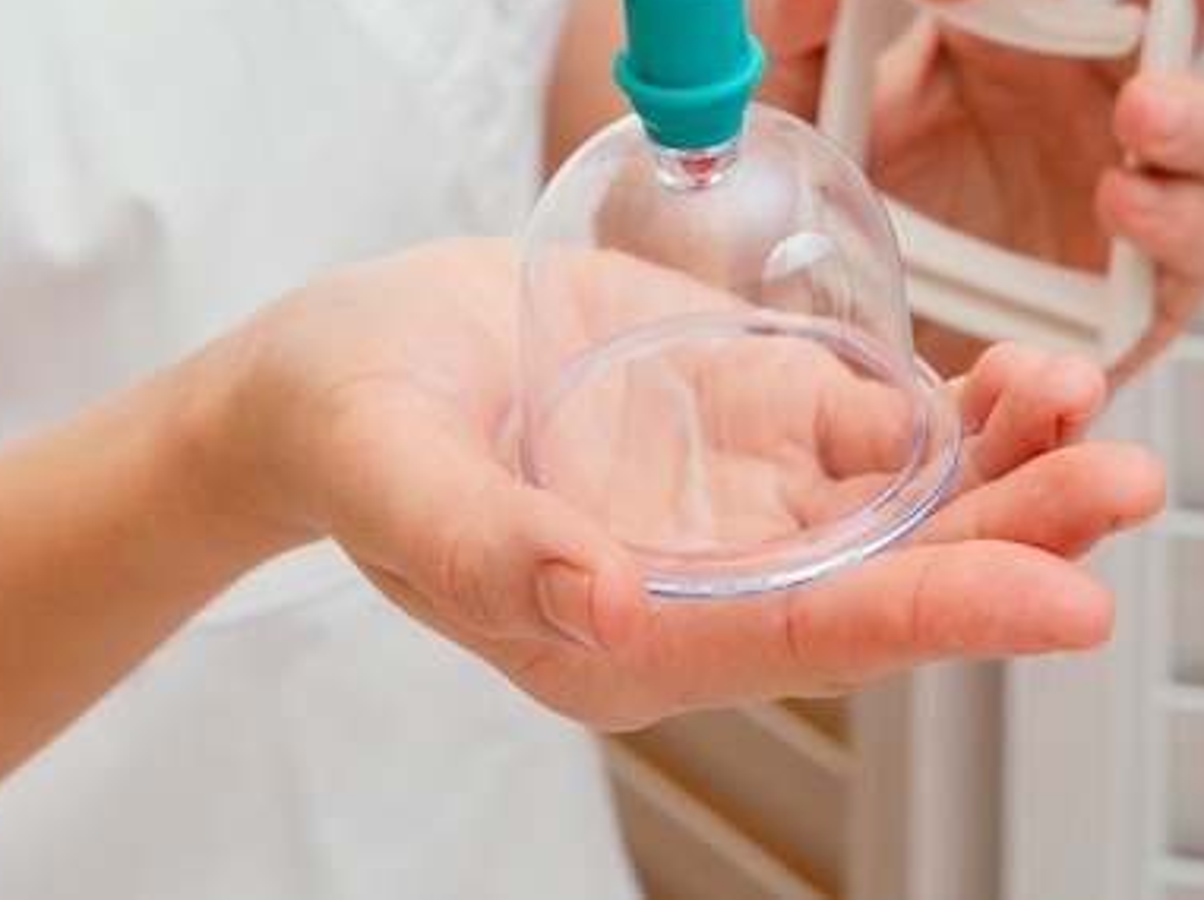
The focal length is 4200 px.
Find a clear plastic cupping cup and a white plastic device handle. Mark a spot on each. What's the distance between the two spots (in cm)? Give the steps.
Clear plastic cupping cup: at (728, 358), depth ≈ 74.0 cm
White plastic device handle: at (1022, 23), depth ≈ 82.8 cm
Difference in the image plane ≈ 8.2 cm
Depth difference = 82.8 - 74.0 = 8.8 cm
Distance = sqrt(difference in the image plane^2 + depth difference^2) = sqrt(8.2^2 + 8.8^2) = 12.0 cm
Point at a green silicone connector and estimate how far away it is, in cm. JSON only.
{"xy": [687, 33], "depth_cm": 64.2}
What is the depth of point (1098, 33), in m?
0.830
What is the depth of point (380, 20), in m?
0.927
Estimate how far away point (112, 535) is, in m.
0.776
